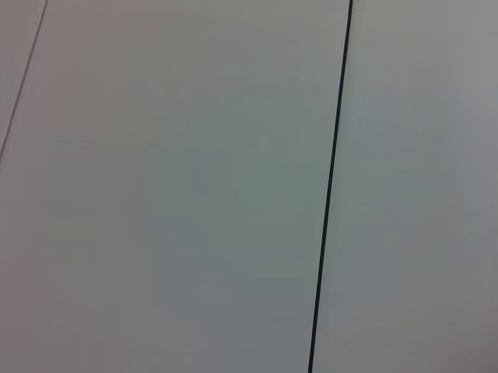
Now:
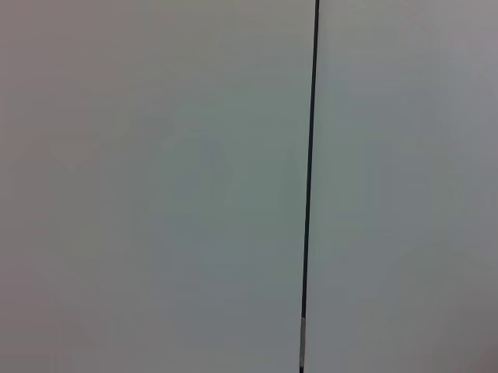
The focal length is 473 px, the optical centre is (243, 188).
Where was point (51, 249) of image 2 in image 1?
[70, 290]
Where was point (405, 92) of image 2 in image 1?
[422, 171]
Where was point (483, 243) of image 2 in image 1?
[491, 324]
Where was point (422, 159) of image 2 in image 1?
[435, 236]
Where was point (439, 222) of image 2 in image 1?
[449, 299]
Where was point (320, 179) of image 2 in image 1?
[335, 246]
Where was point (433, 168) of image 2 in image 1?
[446, 245]
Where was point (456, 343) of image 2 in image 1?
out of view
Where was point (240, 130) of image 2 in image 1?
[261, 191]
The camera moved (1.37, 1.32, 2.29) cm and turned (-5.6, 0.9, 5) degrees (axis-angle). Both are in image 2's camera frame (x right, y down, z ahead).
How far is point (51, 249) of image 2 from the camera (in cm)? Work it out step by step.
In image 1: (70, 290)
Lens distortion: small
Corrected for the turn = (70, 290) rotated by (5.6, -0.9, -5) degrees = (72, 258)
Shift in x = 72 − 51 = 21 px
Pixels from centre = 72 − 243 = -171 px
Depth = (focal length × move right − pixels from centre × move ahead) ÷ shift = (473 × 1.37 − (-171) × 2.29) ÷ 21 = (648.01 − (-391.59)) ÷ 21 = 1039.6 ÷ 21 = 49.5 cm
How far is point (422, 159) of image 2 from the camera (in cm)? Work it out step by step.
In image 1: (435, 236)
Lens distortion: small
Corrected for the turn = (435, 236) rotated by (5.6, -0.9, -5) degrees = (427, 173)
Shift in y = 173 − 159 = 14 px
Pixels from centre = 173 − 188 = -15 px
Depth = (focal length × move down − pixels from centre × move ahead) ÷ shift = (473 × 1.32 − (-15) × 2.29) ÷ 14 = (624.36 − (-34.35)) ÷ 14 = 658.71 ÷ 14 = 47.1 cm
